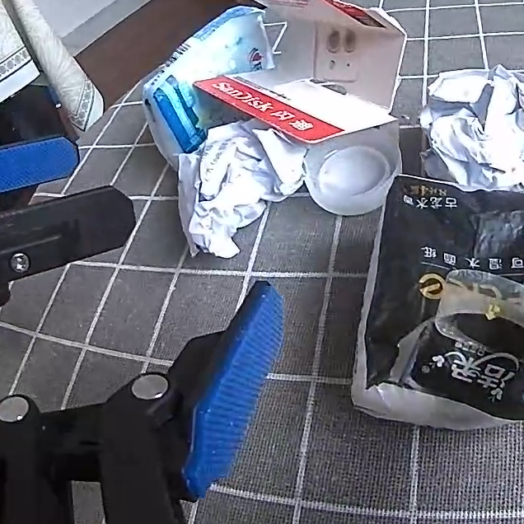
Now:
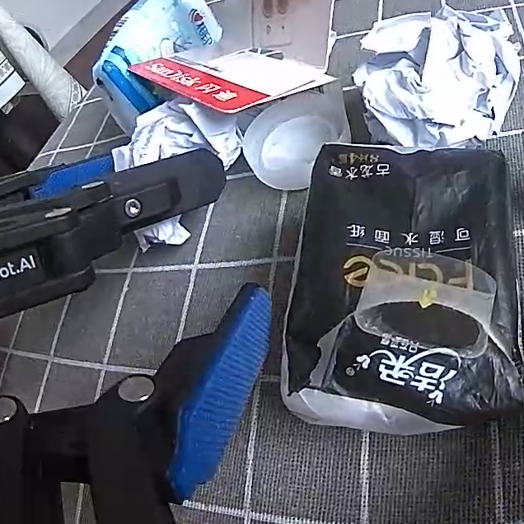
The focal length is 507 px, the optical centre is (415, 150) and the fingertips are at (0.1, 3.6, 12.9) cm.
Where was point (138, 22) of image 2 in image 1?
[202, 41]
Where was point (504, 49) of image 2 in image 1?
out of view
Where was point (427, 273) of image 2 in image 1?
[488, 292]
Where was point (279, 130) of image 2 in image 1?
[333, 158]
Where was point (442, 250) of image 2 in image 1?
[500, 274]
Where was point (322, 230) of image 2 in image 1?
[399, 249]
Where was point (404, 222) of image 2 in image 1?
[466, 248]
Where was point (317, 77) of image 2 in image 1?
[384, 117]
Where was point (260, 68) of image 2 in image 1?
[327, 101]
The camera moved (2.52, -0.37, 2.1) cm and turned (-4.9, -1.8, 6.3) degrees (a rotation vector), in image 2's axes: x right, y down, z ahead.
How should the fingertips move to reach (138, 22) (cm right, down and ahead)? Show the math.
Match in image 1: (202, 41)
Lens distortion: too large to triangulate
Depth ≈ 18.5 cm
Right of the camera ≈ -11.7 cm
Down from the camera ≈ -5.4 cm
Offset = (right, down, depth) - fingertips = (-11.7, -5.4, 18.5) - (0.1, 3.6, 12.9) = (-11.8, -9.0, 5.6) cm
Between the fingers? no
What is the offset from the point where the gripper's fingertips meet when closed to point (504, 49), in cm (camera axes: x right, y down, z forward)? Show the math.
Match in image 1: out of view, so can't triangulate
Depth ≈ 16.4 cm
Right of the camera ≈ 3.0 cm
Down from the camera ≈ -3.4 cm
Offset = (right, down, depth) - fingertips = (3.0, -3.4, 16.4) - (0.1, 3.6, 12.9) = (2.9, -7.0, 3.5) cm
Between the fingers? no
